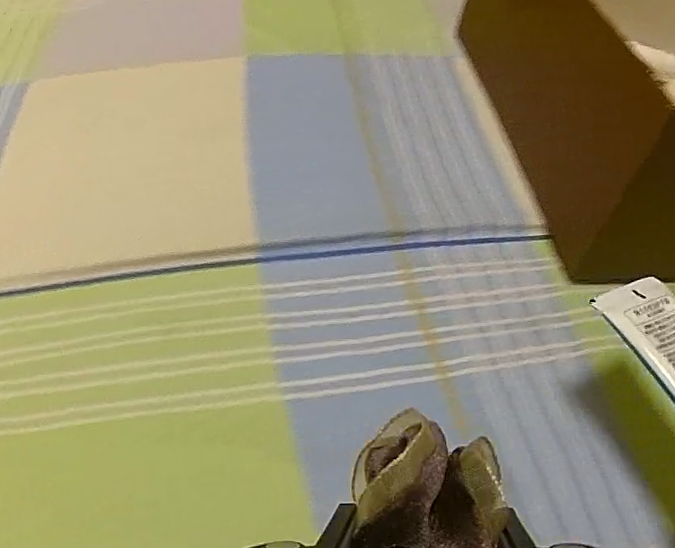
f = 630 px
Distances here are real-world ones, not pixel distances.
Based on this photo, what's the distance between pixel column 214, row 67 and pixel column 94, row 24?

About 11.4 cm

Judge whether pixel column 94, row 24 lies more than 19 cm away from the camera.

Yes

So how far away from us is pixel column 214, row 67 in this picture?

About 39.5 cm

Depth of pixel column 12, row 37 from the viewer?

About 40.5 cm

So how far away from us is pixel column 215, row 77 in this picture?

About 38.8 cm

